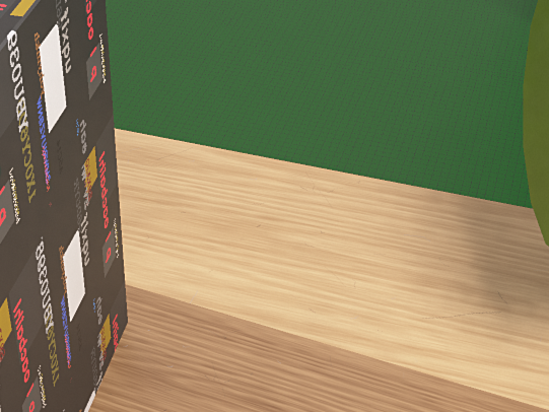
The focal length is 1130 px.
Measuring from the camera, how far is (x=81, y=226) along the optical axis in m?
0.423

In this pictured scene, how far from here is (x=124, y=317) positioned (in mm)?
503

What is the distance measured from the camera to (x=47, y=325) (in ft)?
1.312

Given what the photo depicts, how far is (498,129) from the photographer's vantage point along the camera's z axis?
2031mm

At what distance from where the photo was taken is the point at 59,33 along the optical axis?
369 millimetres

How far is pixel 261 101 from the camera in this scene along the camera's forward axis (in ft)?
6.828

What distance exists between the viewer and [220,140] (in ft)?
6.494

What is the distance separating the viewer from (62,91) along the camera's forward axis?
38.0cm

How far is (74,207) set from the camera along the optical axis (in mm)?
411
